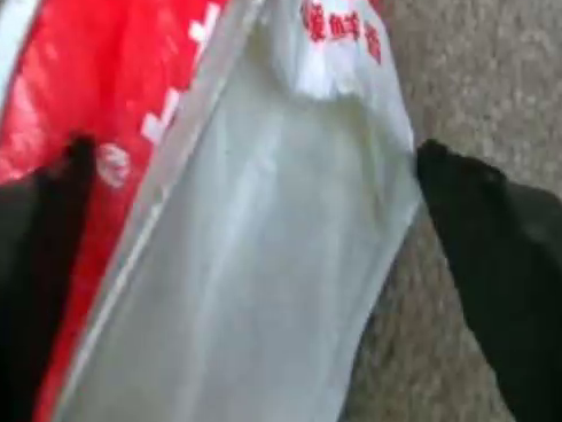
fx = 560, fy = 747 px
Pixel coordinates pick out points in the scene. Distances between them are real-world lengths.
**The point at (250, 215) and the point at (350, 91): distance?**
2.8cm

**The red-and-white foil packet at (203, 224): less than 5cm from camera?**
no

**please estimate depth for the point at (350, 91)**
11.5cm

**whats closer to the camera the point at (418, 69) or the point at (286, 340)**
the point at (286, 340)

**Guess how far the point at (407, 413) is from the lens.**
13.2cm

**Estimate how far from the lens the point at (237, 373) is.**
11.4cm

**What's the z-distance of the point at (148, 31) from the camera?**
12.3cm

